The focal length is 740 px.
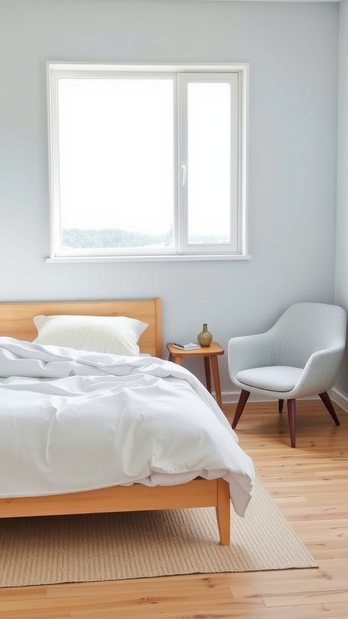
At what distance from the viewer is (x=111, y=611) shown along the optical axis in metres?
2.43

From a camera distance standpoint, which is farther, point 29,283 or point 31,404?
point 29,283

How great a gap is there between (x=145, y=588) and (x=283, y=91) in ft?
10.9

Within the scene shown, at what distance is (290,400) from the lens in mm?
4134

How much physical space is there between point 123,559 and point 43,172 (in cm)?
268

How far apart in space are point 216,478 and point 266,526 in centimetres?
43

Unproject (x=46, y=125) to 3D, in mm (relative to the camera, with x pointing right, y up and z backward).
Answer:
(-794, 1145, -4613)

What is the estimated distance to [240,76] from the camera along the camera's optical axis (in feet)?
15.7

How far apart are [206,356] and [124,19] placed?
6.99ft

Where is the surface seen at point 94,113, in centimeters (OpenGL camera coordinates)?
(-51, 126, -478)

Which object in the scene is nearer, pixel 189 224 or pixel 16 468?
pixel 16 468

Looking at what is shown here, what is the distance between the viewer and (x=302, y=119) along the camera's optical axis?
4.80 metres

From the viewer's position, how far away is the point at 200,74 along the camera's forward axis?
4762mm

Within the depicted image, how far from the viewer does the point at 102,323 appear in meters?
4.36

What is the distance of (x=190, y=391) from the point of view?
10.8 ft

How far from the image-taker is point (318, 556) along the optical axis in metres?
2.78

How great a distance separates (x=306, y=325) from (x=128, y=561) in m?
2.31

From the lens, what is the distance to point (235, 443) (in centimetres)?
294

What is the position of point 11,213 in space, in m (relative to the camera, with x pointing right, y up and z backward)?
(-1.02, 0.60, -4.65)

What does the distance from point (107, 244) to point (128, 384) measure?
5.80 ft

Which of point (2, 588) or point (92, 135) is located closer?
point (2, 588)
